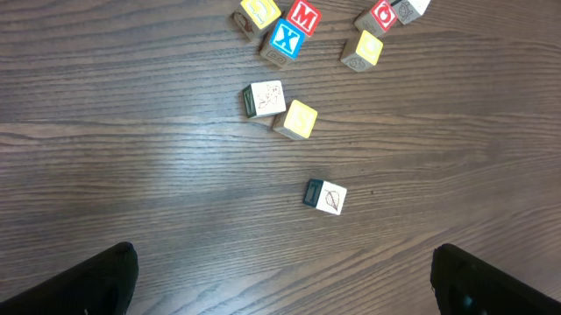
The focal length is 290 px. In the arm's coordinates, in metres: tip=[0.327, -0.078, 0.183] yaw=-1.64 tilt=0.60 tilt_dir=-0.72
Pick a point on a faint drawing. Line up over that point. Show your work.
Faint drawing: at (267, 99)
Where the gripper would land: (201, 194)
Gap right in the image: about 0.054 m
Gap up in the image: about 0.091 m
Image right, in the arm's axes = (cos(yaw), sin(yaw)) = (cos(-1.64), sin(-1.64)) = (-0.069, -0.998)
Image up, in the arm's axes = (-sin(yaw), cos(yaw)) = (0.998, -0.069)
Move = gap right * image right + gap up * image up = 0.054 * (-0.069, -0.998) + 0.091 * (0.998, -0.069) = (0.087, -0.060) m
Target = tip + move = (0.327, -0.078) + (0.087, -0.060) = (0.414, -0.138) m
Length of the move = sqrt(0.087^2 + (-0.060)^2) = 0.106 m
Already lined up (within 0.02 m)? 0.106 >= 0.02, so no
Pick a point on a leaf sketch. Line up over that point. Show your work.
Leaf sketch: at (331, 197)
Where the gripper would land: (201, 194)
Gap right in the image: about 0.127 m
Gap up in the image: about -0.003 m
Image right, in the arm's axes = (cos(yaw), sin(yaw)) = (cos(-1.64), sin(-1.64)) = (-0.069, -0.998)
Image up, in the arm's axes = (-sin(yaw), cos(yaw)) = (0.998, -0.069)
Move = gap right * image right + gap up * image up = 0.127 * (-0.069, -0.998) + (-0.003) * (0.998, -0.069) = (-0.012, -0.127) m
Target = tip + move = (0.327, -0.078) + (-0.012, -0.127) = (0.315, -0.205) m
Length of the move = sqrt((-0.012)^2 + (-0.127)^2) = 0.128 m
Already lined up (within 0.02 m)? 0.128 >= 0.02, so no
